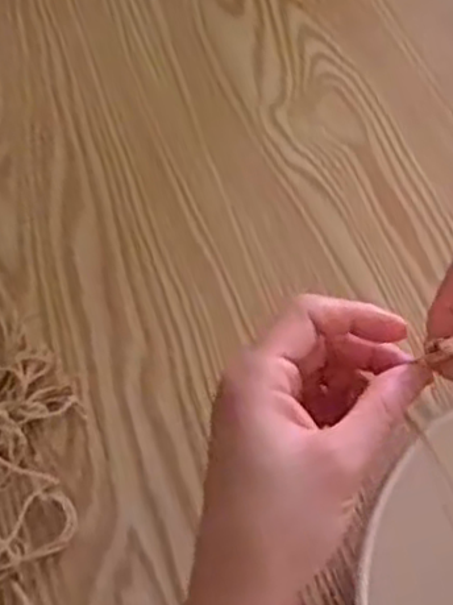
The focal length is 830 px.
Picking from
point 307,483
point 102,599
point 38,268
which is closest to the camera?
point 307,483

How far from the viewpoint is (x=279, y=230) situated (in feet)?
1.736

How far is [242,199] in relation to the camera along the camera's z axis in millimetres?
537

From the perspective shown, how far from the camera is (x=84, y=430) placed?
507mm

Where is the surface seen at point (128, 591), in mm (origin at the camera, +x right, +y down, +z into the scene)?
(-51, 150, 486)

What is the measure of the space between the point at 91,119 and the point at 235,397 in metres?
0.303

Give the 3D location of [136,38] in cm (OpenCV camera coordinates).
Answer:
(-6.6, -19.0, 58.2)

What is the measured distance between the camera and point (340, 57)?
0.560m

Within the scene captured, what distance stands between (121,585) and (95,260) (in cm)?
18.5

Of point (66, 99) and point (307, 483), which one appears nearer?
point (307, 483)

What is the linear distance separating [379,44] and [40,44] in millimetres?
246

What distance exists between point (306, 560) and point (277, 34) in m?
0.382

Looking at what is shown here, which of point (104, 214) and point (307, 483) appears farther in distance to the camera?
point (104, 214)

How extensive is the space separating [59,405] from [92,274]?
8.0 centimetres

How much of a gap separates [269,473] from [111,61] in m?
0.366

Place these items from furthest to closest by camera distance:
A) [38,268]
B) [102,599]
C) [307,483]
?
1. [38,268]
2. [102,599]
3. [307,483]

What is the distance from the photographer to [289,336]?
33.0 centimetres

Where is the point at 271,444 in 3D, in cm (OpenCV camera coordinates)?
(1.7, 5.0, 31.4)

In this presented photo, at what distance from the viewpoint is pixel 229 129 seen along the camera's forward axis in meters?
0.553

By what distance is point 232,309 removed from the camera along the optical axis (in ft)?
1.701

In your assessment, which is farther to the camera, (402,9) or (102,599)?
(402,9)

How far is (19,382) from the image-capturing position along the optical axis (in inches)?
19.70

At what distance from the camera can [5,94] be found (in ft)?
1.902
